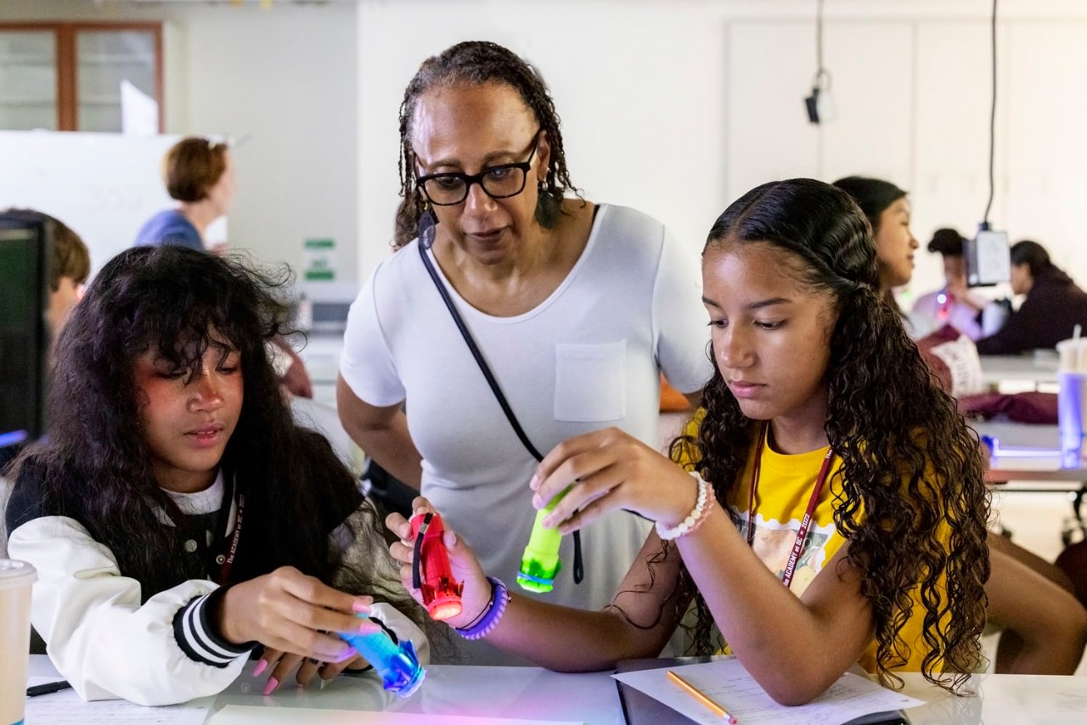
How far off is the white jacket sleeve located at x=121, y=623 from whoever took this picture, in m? It's roughly 1.743 m from the lens.
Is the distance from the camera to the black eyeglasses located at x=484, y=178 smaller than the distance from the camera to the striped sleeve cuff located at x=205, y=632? No
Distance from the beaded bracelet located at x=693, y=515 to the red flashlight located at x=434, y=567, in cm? 26.9 cm
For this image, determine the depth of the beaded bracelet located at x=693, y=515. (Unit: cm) About 168.1 cm.
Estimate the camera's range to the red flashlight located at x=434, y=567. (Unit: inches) The red flashlight located at x=434, y=567 sits about 68.5 in away.
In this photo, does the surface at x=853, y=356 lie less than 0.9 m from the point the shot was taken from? No
